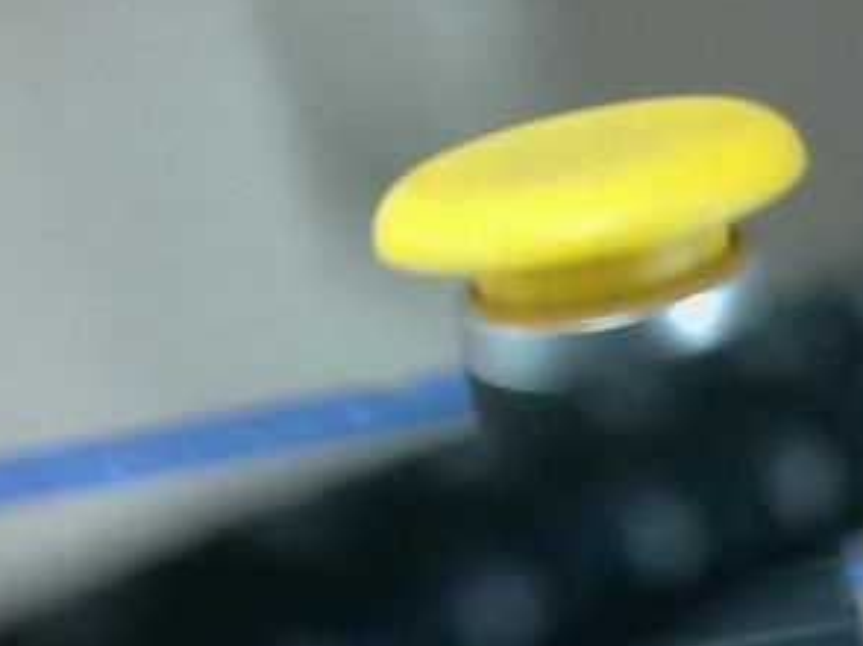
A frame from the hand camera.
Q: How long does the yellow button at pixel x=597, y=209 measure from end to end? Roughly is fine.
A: I'd put the yellow button at pixel x=597, y=209 at 2 in.
